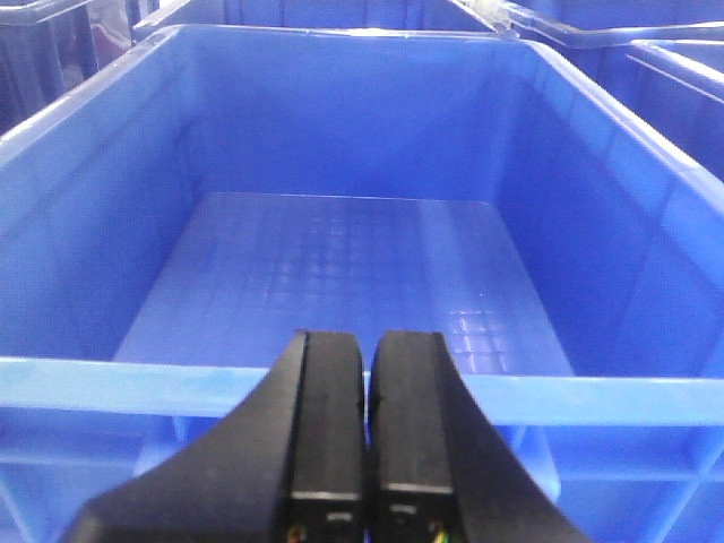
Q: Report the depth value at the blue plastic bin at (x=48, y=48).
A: Close to 641 mm.
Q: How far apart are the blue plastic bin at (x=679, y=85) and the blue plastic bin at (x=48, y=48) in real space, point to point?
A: Roughly 647 mm in a straight line.
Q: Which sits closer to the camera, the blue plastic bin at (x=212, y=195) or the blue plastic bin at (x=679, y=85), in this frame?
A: Should be the blue plastic bin at (x=679, y=85).
